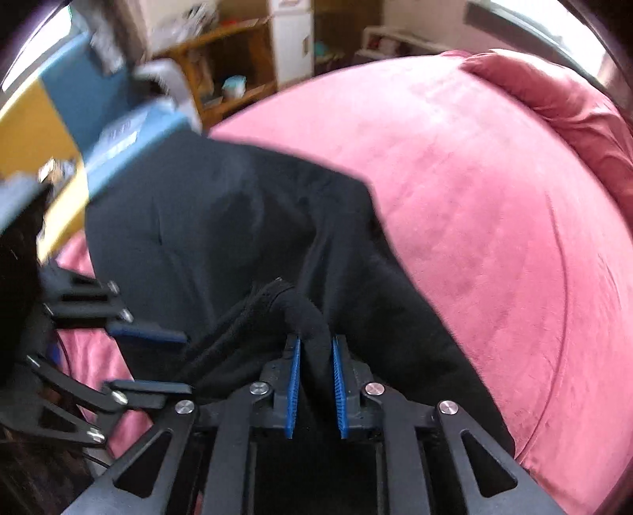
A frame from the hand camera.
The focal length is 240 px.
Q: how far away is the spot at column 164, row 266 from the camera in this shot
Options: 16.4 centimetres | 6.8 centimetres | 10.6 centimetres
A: 16.4 centimetres
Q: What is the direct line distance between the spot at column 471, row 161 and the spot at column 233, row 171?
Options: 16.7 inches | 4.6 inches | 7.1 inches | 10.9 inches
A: 10.9 inches
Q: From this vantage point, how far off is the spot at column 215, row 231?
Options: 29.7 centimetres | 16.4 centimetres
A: 16.4 centimetres
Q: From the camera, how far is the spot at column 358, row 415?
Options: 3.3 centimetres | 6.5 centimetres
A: 6.5 centimetres
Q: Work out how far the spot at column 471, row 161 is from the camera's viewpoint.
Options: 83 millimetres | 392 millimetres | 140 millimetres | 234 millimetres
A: 234 millimetres
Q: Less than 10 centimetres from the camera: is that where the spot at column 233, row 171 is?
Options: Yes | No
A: No
